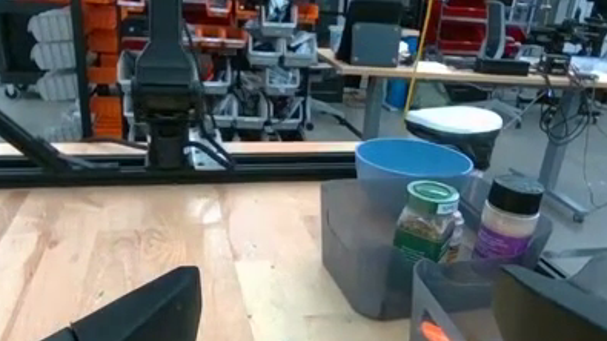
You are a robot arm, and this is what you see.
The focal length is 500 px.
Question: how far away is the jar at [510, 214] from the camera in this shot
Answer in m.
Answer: 0.438

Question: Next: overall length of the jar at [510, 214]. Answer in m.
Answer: 0.078

